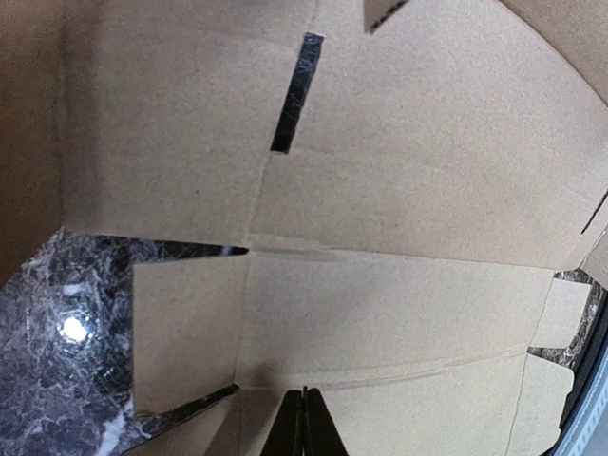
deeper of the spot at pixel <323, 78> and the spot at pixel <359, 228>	the spot at pixel <359, 228>
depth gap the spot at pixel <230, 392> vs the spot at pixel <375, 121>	2.2 cm
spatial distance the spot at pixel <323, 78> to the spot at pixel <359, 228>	4.8 cm
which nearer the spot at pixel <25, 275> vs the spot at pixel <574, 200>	the spot at pixel <25, 275>
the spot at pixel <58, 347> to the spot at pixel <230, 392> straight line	6.6 cm
